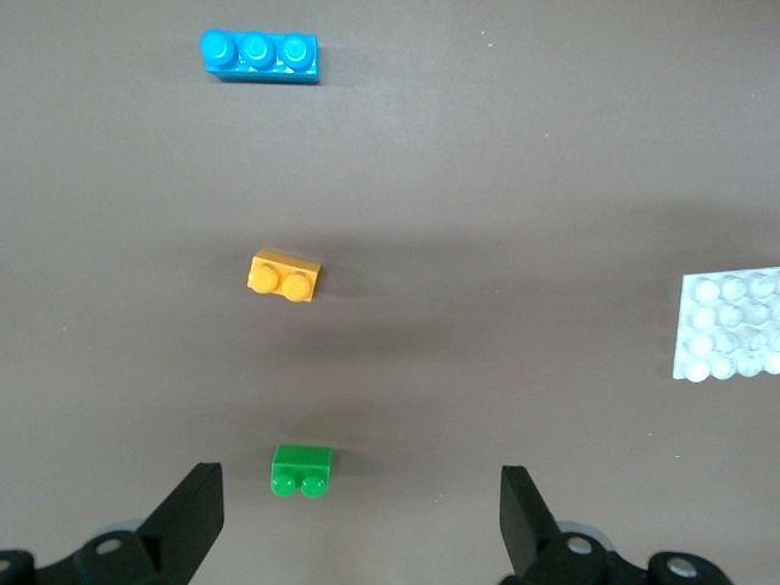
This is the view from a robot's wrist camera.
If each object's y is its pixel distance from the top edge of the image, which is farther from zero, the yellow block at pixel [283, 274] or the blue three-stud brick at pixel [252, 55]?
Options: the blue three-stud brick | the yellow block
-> the yellow block
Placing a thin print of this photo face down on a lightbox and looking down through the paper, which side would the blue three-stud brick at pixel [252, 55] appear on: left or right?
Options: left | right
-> right
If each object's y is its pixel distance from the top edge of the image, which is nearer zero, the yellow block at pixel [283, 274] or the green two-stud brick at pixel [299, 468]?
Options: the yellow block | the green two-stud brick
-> the yellow block
